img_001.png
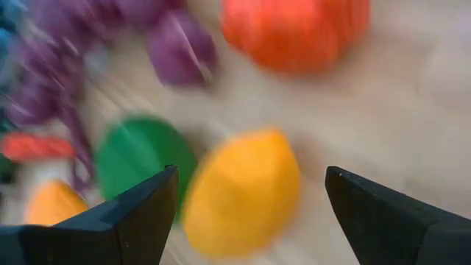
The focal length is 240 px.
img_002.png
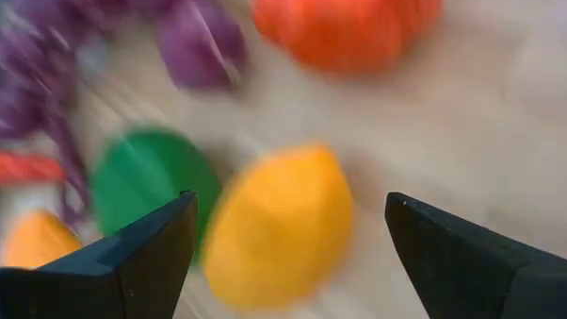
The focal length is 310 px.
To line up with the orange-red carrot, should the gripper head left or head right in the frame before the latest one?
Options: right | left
left
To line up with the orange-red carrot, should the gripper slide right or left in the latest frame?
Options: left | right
left
